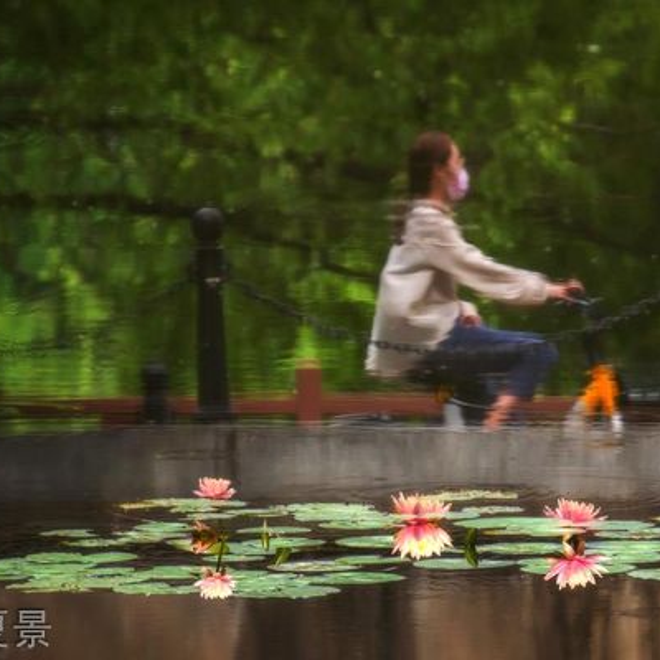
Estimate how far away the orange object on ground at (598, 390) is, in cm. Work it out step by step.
Opposite edges: (607, 363), (607, 417)
True size ≈ 22.7 cm
Size in pixels = 417 - 363 = 54 px
Focal length ≈ 6040 px
Distance = focal length · true size / size in pixels = 6040 · 22.7 / 54 = 2539.0 cm
